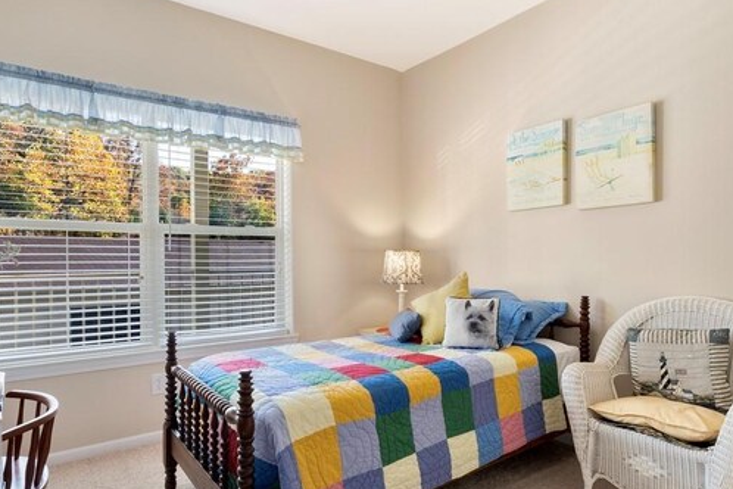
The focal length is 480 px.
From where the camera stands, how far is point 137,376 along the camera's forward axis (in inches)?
116

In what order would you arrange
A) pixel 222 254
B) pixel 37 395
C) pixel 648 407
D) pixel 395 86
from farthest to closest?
pixel 395 86, pixel 222 254, pixel 648 407, pixel 37 395

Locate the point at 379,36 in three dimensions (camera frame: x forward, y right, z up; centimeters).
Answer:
(354, 9, 153)

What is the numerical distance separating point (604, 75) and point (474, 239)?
1.34 metres

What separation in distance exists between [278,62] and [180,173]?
1106 millimetres

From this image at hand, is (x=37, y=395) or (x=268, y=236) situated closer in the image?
(x=37, y=395)

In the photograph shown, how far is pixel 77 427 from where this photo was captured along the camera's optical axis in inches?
108

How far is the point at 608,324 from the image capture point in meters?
2.75

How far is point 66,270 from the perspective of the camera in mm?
2759

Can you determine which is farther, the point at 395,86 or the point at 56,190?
the point at 395,86

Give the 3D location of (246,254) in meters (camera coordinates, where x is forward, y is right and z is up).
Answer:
(3.43, -0.86, -0.07)

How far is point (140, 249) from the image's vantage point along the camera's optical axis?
9.89 ft

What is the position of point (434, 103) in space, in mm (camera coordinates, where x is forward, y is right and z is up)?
(3888, 554, 1135)

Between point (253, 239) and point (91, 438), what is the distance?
1563 millimetres

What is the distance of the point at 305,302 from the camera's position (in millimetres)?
3647

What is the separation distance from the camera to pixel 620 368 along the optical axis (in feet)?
8.23

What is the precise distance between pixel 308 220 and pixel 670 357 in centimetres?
246

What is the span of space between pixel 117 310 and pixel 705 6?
362 cm

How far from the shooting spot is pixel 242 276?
3413 mm

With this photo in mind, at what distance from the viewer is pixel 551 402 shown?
256cm

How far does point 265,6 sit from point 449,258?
7.20 feet

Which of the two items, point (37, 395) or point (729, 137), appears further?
point (729, 137)

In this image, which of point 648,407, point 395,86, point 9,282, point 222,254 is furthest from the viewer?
point 395,86
